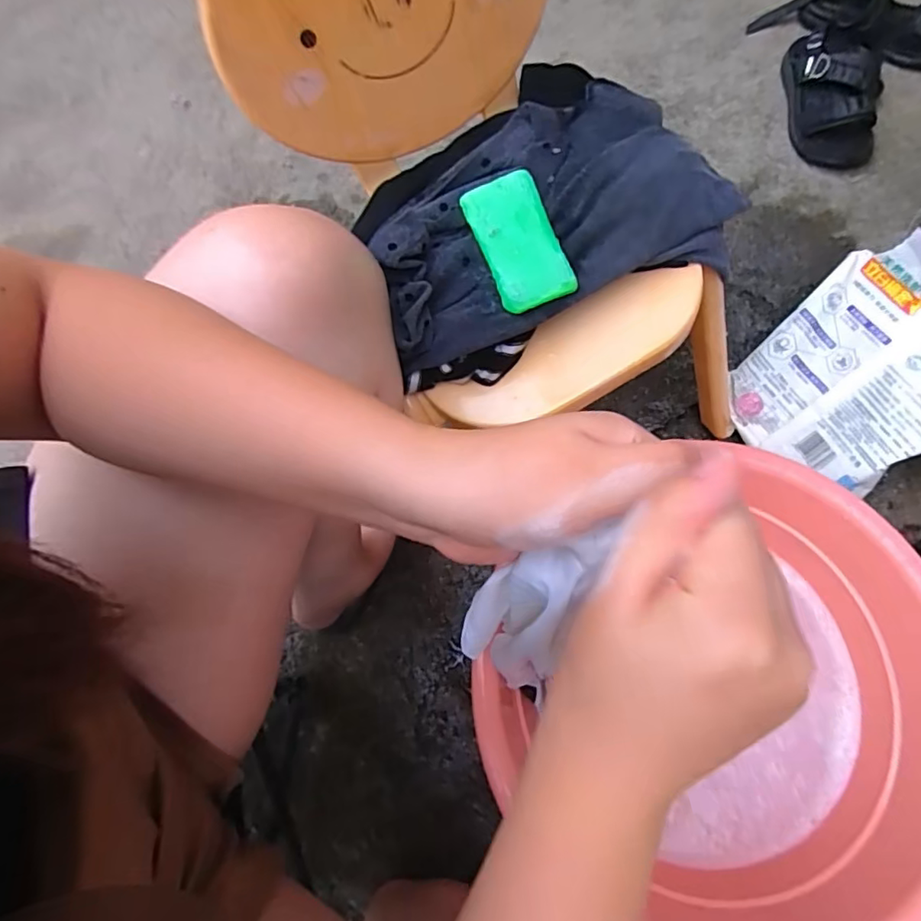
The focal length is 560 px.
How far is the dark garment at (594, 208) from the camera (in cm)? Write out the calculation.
Endpoints: (394, 345), (734, 185)
True span ≈ 31.4 cm
Span in the image = sqrt((734 - 394)^2 + (345 - 185)^2) = 376 px
Depth = focal length * true span / span in the image = 560 * 31.4 / 376 = 46.8 cm
